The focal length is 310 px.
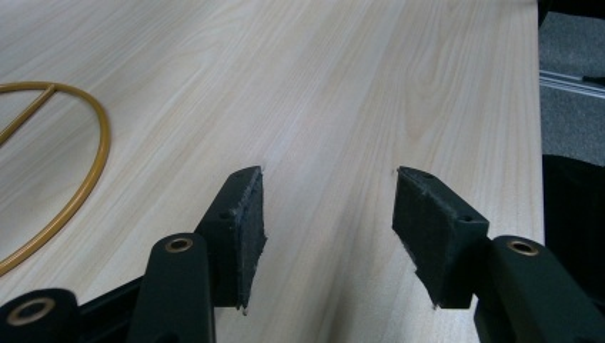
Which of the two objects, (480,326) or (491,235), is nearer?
(480,326)

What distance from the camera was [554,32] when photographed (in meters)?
1.312

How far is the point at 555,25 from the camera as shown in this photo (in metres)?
1.341

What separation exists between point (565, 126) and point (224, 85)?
1.234 m

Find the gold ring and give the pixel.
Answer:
(103,146)

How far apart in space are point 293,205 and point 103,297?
0.109m

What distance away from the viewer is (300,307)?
0.444 feet

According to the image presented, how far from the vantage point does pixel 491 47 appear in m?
0.233

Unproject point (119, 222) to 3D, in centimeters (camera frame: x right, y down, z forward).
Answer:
(-9.7, 2.7, 16.2)

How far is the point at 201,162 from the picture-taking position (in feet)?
0.598

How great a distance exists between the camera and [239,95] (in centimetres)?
21.4

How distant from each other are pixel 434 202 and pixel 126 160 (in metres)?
0.176

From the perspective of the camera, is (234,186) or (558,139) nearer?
(234,186)

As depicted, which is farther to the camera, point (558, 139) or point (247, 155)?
point (558, 139)

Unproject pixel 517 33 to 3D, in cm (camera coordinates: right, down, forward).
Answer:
(17.0, -10.9, 24.3)

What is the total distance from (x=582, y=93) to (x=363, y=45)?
4.275ft

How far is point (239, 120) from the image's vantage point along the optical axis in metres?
0.200

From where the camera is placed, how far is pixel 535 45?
0.234 m
